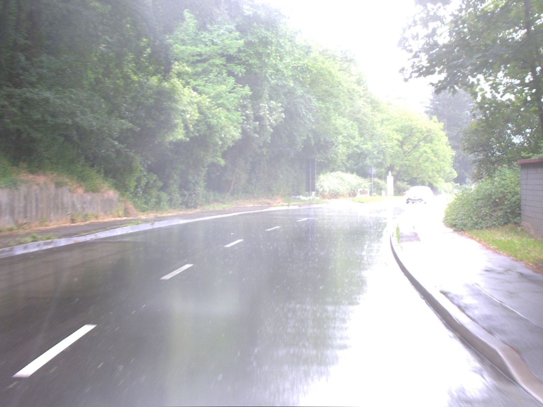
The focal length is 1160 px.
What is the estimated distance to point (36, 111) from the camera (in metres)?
30.3

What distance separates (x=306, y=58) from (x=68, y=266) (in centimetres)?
3362

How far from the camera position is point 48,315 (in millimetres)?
33235

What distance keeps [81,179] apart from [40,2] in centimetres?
574

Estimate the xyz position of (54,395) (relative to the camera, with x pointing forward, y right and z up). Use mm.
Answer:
(8189, -1533, -1346)

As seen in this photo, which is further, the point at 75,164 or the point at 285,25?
the point at 285,25

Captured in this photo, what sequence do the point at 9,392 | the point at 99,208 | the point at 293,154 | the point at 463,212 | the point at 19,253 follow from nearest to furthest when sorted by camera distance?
the point at 9,392 → the point at 19,253 → the point at 463,212 → the point at 99,208 → the point at 293,154

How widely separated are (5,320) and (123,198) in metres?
8.19

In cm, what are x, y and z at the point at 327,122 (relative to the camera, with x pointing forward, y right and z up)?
(7254, 349, 503)

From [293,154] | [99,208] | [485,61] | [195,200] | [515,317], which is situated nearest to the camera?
[515,317]

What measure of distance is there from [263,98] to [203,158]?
357 inches

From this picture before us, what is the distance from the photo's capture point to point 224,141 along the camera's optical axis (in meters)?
54.0

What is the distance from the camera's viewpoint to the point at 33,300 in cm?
3341

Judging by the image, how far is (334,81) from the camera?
2842 inches

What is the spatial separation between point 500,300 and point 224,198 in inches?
1880

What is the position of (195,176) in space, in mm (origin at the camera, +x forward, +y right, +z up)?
(54795, -3560, 1261)

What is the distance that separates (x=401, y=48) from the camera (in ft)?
55.8

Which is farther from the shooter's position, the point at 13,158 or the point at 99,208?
the point at 99,208

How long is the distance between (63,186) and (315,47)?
35023 mm

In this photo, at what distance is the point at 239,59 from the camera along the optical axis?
63113 millimetres

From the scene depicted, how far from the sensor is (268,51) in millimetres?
61585

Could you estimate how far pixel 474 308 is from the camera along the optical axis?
12.8 metres

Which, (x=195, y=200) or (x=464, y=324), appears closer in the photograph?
(x=464, y=324)
